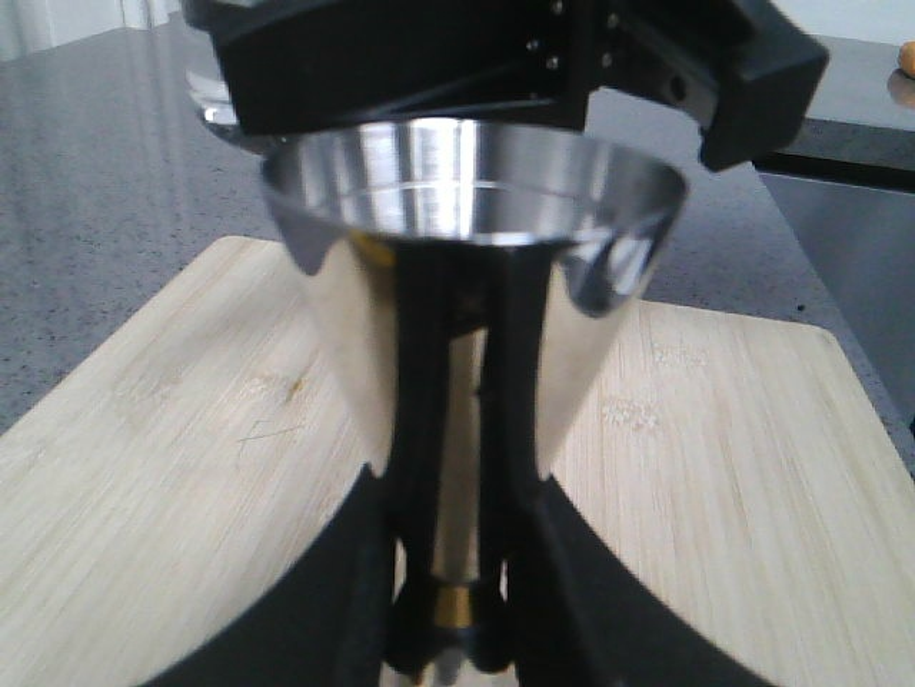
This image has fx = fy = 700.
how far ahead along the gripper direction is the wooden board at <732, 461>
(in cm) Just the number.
10.0

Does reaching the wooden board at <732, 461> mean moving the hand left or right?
right

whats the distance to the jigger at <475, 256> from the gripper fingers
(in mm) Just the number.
68

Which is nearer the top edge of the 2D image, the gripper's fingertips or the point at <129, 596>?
the gripper's fingertips

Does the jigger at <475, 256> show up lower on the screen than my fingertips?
no

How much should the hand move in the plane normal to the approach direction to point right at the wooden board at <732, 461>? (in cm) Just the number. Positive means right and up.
(9.1, -5.3)

